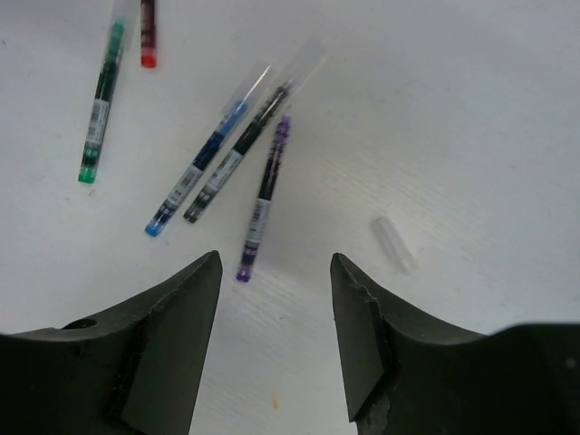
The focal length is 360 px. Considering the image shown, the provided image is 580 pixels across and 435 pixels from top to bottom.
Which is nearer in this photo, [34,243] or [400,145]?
[400,145]

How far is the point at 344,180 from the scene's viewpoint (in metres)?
0.24

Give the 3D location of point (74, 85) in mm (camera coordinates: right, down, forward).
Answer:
(-154, -98, 252)

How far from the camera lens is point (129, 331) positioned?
70mm

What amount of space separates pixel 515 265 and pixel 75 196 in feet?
1.02

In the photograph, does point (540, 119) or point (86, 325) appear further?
point (540, 119)

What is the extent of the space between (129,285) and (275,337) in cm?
11.2

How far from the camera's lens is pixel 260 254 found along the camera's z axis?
0.25m

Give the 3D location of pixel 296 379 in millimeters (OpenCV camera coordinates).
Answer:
(5, 111, 252)

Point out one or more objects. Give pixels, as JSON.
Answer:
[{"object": "clear cap", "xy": [394, 243]}]

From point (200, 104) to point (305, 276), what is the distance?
0.460 feet

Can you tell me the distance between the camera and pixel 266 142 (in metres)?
0.24

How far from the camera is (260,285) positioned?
25.0 centimetres

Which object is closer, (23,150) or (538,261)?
(538,261)

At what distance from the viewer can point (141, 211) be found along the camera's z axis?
25.3 centimetres

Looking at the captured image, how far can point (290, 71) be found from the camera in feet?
0.79

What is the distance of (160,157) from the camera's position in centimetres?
25.0

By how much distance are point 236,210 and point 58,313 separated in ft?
0.51
